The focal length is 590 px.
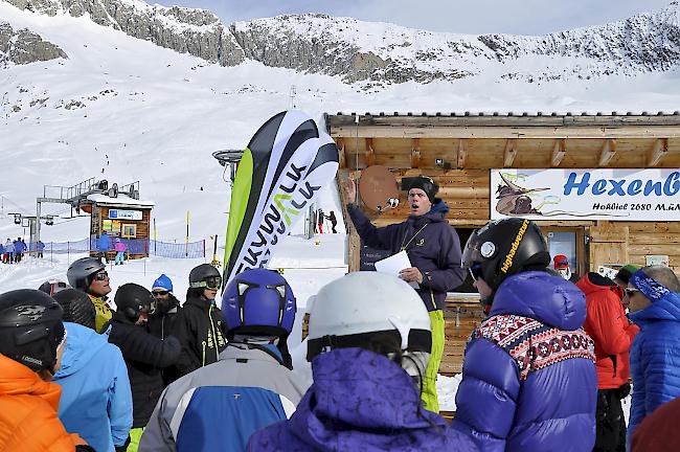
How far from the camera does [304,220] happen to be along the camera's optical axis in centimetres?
3788

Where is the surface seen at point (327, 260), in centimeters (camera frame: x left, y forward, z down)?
(52, 2573, 148)

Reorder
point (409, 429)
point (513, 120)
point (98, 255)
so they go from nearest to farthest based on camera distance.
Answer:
point (409, 429) → point (513, 120) → point (98, 255)

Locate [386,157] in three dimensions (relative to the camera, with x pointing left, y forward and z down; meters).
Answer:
(-0.77, 9.76, -1.13)

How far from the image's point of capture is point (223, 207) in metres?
44.7

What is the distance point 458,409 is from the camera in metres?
2.15

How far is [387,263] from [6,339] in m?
2.52

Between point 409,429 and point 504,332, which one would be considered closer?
point 409,429

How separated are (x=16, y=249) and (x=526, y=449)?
98.7 ft

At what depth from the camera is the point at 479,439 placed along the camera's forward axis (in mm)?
2082

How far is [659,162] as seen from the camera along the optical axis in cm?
962

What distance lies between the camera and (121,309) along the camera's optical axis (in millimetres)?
4172

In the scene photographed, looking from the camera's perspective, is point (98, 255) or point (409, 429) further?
point (98, 255)

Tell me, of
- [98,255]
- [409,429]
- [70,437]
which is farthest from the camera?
[98,255]

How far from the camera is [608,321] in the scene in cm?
429

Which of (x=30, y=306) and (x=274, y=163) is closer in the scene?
(x=30, y=306)

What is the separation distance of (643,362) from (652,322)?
224mm

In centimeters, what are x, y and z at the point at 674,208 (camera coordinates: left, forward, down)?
(-546, 966, -28)

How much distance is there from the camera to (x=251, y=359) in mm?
2248

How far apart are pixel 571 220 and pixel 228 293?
8565 mm

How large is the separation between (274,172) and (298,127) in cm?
43

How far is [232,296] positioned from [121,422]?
63.4 inches

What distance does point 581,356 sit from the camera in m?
2.26
